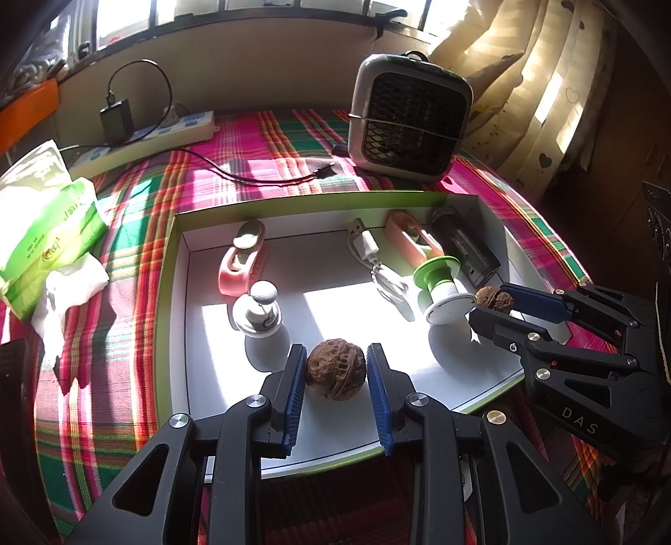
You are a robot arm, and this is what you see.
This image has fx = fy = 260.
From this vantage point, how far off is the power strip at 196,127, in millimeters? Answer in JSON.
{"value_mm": 266}
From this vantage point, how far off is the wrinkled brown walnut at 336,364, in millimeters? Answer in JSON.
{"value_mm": 108}
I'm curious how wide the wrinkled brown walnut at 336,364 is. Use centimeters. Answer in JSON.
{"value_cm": 2.7}
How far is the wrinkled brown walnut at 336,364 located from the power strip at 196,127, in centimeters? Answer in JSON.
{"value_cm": 34.8}
